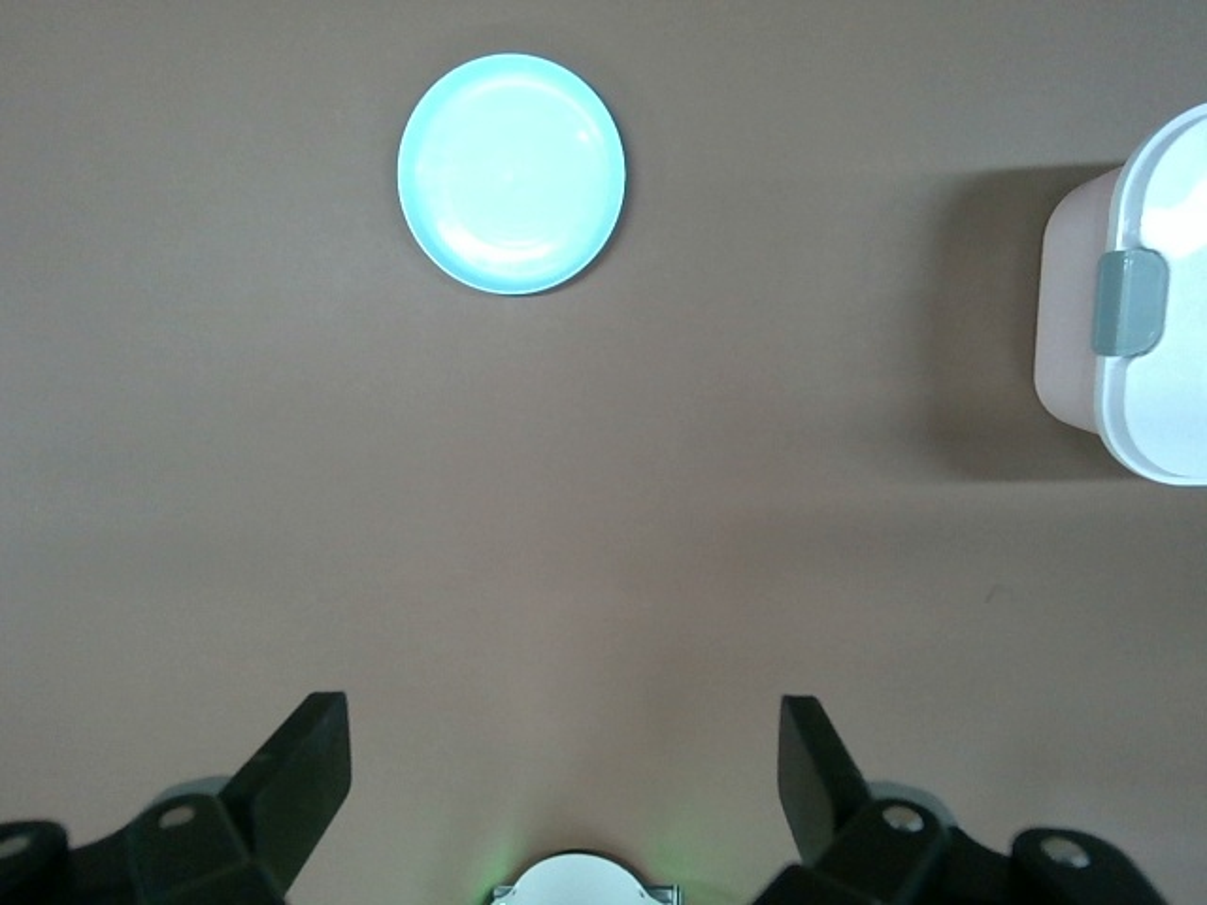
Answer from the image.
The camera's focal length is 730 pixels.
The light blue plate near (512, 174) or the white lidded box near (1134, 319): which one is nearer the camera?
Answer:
The white lidded box
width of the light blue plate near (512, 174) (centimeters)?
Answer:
18.4 cm
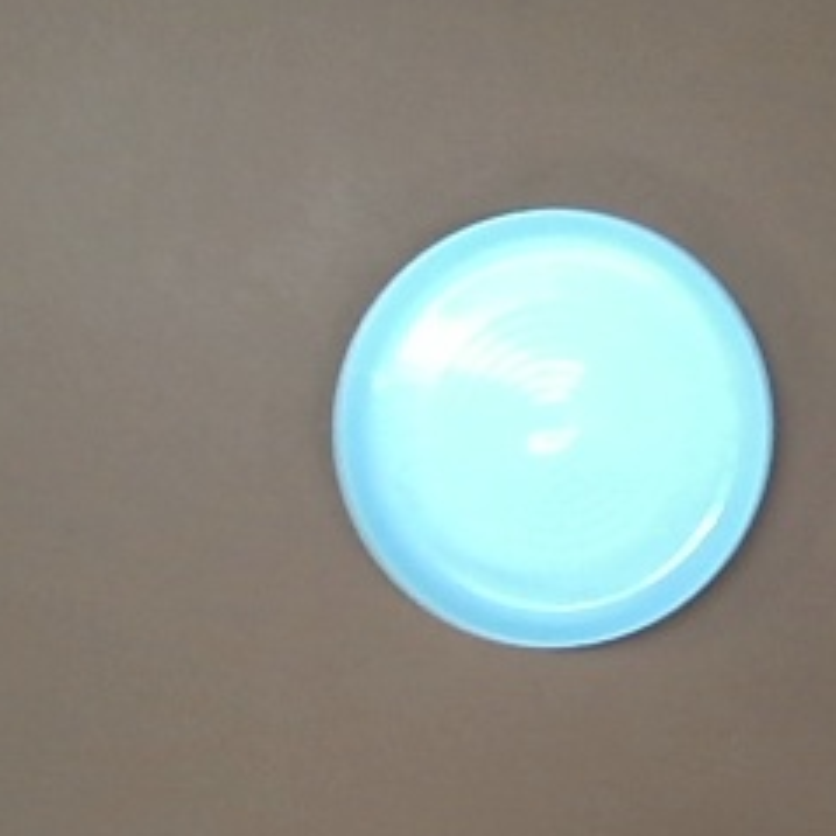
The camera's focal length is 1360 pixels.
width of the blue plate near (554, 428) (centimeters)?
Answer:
18.9 cm
